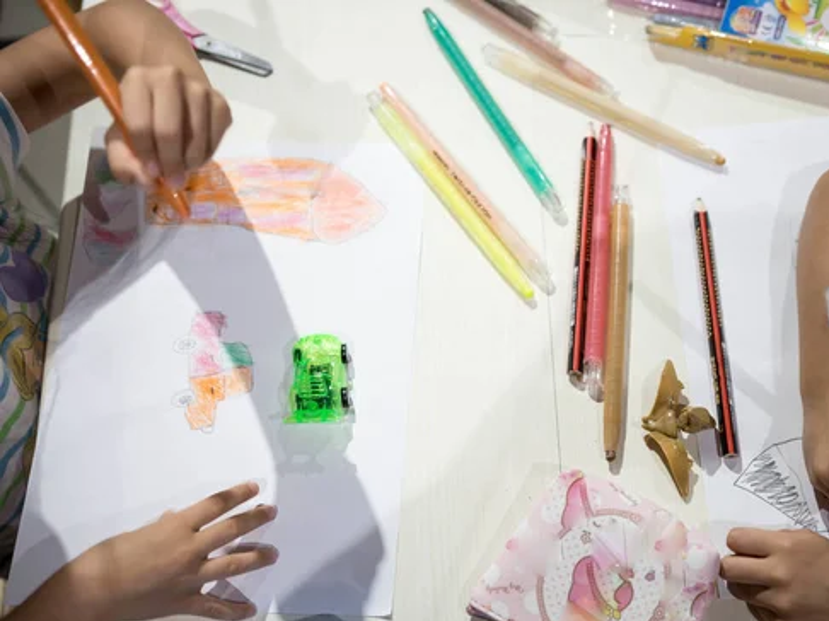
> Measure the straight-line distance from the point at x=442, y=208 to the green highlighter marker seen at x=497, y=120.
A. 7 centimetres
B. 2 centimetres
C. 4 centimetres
A.
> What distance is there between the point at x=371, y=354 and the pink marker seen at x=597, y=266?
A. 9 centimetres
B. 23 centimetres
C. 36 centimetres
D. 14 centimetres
D.
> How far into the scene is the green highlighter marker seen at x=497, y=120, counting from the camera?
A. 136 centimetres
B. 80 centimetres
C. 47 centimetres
B.
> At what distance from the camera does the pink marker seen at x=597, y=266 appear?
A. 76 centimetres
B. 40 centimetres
A.
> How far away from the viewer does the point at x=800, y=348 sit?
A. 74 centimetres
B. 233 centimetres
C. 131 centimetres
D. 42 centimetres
A.
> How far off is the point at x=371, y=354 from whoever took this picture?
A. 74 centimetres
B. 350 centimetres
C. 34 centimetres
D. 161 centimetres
A.
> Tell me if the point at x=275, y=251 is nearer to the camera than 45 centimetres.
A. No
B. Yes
A.
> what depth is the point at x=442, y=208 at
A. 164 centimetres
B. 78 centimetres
B.
